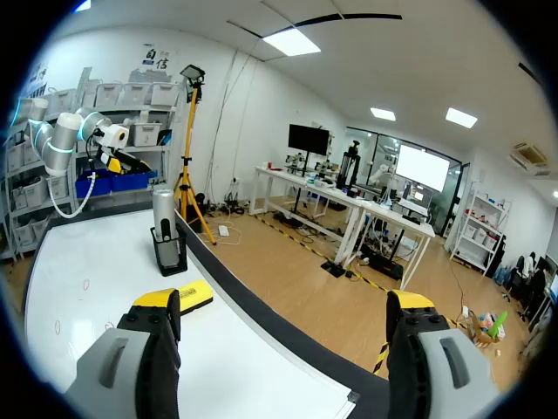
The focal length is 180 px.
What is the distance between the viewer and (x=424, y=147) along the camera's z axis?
3960 mm

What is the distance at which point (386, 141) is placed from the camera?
15.629 feet

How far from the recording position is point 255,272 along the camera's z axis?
163.0cm

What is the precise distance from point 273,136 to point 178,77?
6.948ft

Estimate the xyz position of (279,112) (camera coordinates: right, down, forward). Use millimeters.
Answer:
(-81, -1990, 3225)

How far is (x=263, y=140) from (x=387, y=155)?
13.003 ft

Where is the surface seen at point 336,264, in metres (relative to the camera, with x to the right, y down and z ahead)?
(0.597, 0.563, 1.945)

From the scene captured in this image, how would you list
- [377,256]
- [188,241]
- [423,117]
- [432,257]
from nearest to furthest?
[188,241] < [377,256] < [432,257] < [423,117]

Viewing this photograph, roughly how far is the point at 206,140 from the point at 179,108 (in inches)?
26.39

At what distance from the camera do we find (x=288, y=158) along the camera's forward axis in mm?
3087

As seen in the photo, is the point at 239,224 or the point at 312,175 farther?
the point at 239,224

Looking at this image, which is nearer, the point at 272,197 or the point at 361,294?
the point at 361,294

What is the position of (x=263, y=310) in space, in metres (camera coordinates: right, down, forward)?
(-0.042, 0.203, 0.348)

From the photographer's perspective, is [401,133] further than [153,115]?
Yes

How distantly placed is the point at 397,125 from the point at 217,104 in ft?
15.36

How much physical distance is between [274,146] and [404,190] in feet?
8.31

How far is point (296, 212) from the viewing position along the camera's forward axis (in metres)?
2.99

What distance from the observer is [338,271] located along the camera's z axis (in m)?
1.81

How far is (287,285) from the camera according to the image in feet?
5.06

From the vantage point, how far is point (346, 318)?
1244mm

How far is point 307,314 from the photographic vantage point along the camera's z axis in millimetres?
1258

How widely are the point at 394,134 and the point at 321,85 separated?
9.592ft

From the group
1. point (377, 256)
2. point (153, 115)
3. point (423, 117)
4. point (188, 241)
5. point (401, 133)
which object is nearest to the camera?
point (188, 241)
